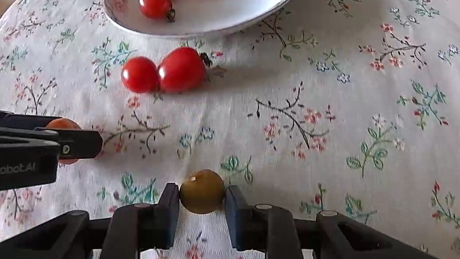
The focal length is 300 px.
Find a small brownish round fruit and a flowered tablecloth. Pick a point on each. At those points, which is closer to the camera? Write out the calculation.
Small brownish round fruit: at (202, 191), depth ≈ 13.5 cm
Flowered tablecloth: at (358, 104), depth ≈ 18.5 cm
Depths: 13.5 < 18.5
Closer to the camera: small brownish round fruit
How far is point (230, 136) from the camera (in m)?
0.197
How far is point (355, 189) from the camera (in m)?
0.159
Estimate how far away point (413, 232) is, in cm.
13.4
